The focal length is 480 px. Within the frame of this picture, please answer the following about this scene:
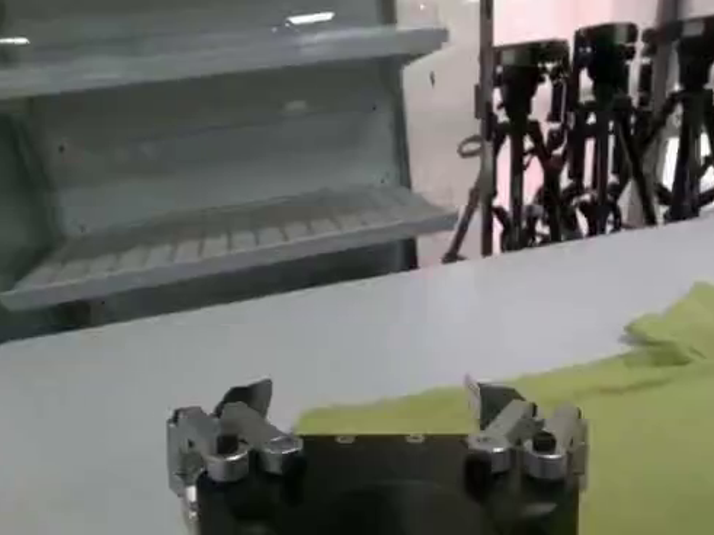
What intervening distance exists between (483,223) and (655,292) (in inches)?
18.84

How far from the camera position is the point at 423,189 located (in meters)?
1.38

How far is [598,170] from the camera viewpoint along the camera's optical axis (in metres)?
1.26

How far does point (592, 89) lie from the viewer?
126.2 cm

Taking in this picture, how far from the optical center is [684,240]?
0.60 meters

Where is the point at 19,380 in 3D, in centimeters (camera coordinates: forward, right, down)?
(43.8, -31.9, 10.6)

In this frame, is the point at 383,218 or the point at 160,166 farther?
the point at 160,166

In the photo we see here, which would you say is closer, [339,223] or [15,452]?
[15,452]

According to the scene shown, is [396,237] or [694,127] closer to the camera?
[396,237]

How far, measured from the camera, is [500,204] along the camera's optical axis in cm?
128.7

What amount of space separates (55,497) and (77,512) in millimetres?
25

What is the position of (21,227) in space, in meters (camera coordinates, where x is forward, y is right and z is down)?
(1.016, -0.733, -0.087)

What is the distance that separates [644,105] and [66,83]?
1.51 m

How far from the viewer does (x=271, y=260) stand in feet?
3.16

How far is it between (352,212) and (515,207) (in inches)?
15.64

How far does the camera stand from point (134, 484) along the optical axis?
0.30 m

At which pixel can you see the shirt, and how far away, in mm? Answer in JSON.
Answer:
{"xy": [690, 420], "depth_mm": 313}

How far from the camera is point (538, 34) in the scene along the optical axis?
1587 millimetres
